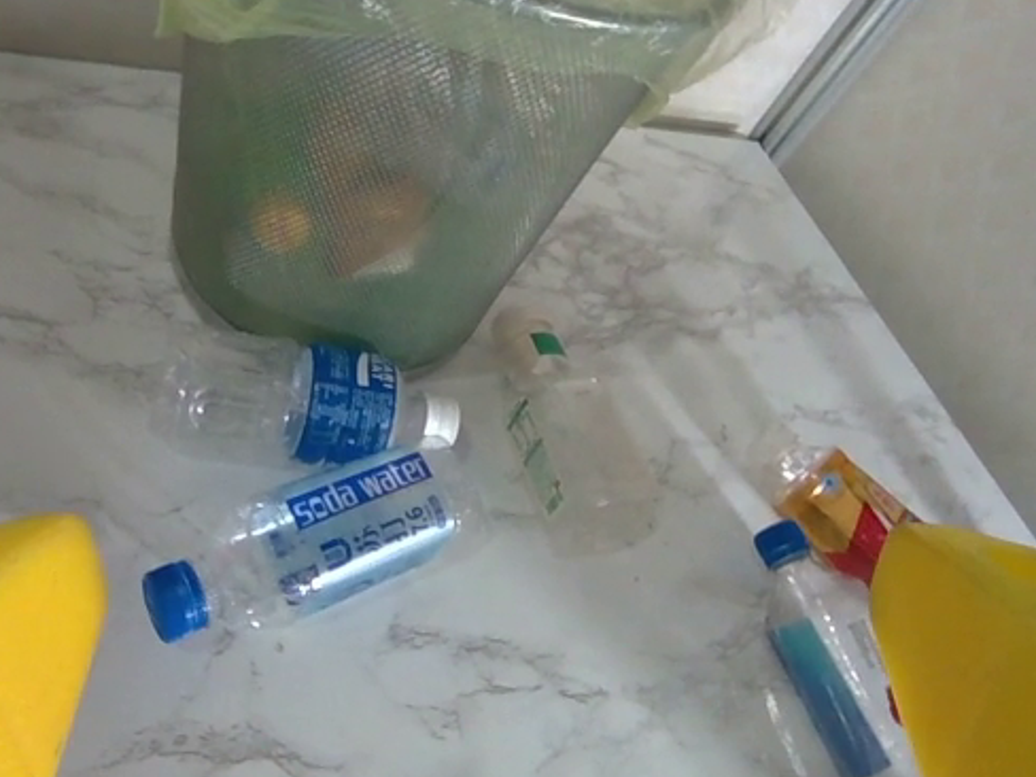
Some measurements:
[request] In image pixel coordinates, with x growing rightward, does the blue cap near (173, 589) have a smaller x value than the blue-labelled bottle near (347, 529)?
[reply] yes
[request] Sweeping across the image from its right edge, which of the blue-labelled bottle near (347, 529) or the blue cap near (173, 589) would the gripper draw level with first?
[reply] the blue-labelled bottle
